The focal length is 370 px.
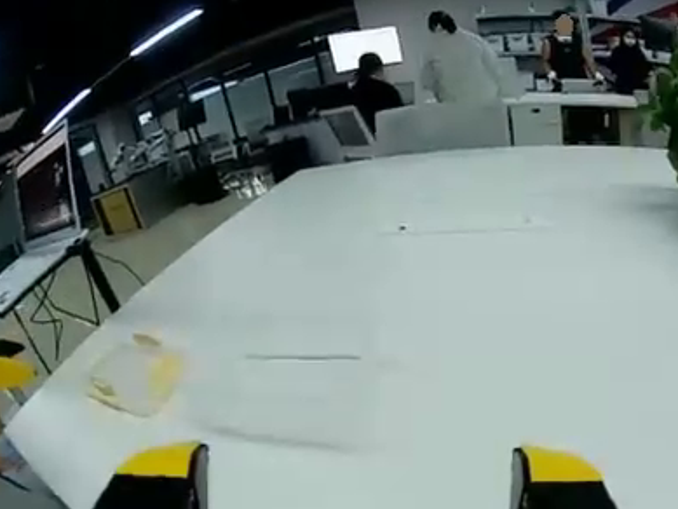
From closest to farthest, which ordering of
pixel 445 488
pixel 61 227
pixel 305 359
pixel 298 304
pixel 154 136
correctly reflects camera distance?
pixel 445 488
pixel 305 359
pixel 298 304
pixel 61 227
pixel 154 136

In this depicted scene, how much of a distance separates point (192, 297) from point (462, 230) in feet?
1.491

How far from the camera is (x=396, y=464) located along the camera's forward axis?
239 millimetres

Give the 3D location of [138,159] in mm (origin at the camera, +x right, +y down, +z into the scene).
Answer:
(-2766, -1328, 4408)

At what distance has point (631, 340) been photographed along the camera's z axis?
267 mm

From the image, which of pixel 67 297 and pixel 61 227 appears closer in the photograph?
pixel 61 227

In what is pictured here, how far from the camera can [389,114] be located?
112.5 cm

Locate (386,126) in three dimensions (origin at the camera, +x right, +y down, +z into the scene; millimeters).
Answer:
(150, -419, 1140)

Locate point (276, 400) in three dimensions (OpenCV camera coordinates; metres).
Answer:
(-0.061, 0.139, 0.330)

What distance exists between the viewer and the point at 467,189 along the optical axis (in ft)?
2.405

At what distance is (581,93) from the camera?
8.145 feet

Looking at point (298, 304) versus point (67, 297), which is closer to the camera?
point (298, 304)

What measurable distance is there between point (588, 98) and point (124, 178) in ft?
16.960

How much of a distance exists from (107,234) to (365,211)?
15.939 ft

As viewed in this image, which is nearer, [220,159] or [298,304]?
[298,304]

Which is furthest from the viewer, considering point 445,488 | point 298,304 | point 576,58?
point 576,58

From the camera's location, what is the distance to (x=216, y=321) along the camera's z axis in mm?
487

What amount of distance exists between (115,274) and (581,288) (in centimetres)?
339.9

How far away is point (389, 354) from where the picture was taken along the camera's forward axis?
1.159 feet

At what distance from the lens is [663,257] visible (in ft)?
1.175

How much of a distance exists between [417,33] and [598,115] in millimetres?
2175

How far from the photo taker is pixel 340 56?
2383 mm

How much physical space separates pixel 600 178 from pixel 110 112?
6.129 m
